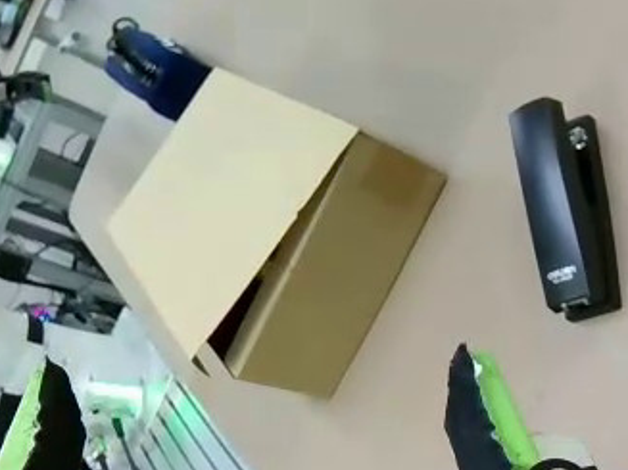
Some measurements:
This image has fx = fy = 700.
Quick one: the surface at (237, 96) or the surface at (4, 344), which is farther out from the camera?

The surface at (4, 344).

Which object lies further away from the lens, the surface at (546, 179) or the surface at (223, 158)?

The surface at (223, 158).

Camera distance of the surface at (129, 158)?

Around 96.0 cm.

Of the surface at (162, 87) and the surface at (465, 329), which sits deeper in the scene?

The surface at (162, 87).

